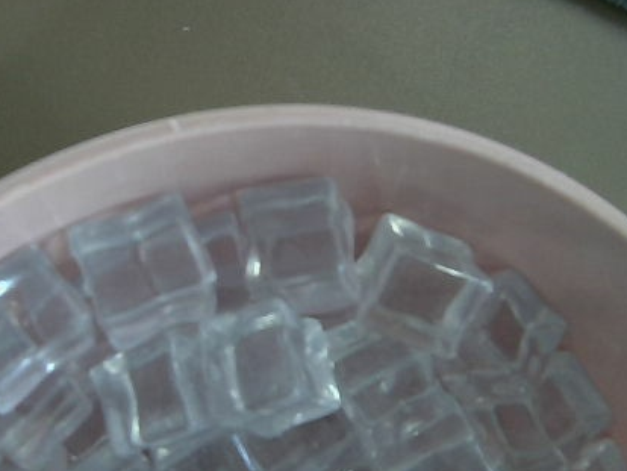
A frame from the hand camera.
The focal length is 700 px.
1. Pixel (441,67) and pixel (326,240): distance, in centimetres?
about 10.9 cm
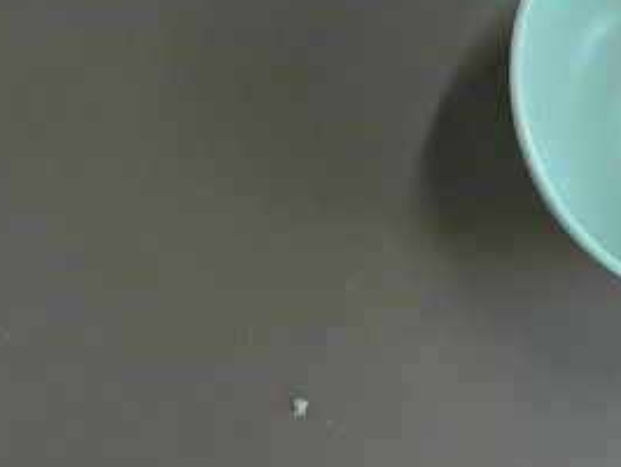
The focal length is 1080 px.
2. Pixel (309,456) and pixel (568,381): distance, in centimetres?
about 8.6 cm
